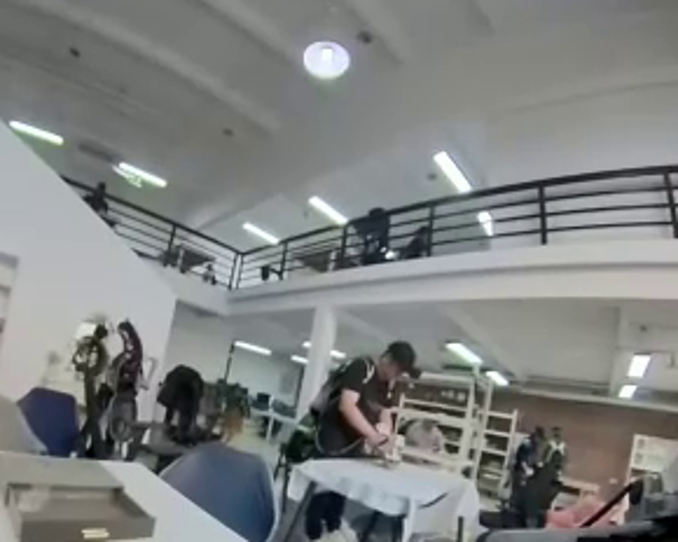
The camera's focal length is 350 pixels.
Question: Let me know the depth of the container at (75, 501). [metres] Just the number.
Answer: 0.43

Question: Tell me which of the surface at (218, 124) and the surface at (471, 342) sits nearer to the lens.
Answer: surface at (471, 342)

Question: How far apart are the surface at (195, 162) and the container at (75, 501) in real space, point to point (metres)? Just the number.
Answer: 8.16

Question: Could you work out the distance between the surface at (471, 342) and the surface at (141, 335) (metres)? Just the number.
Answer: 4.95

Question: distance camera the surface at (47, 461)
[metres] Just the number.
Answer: 0.50

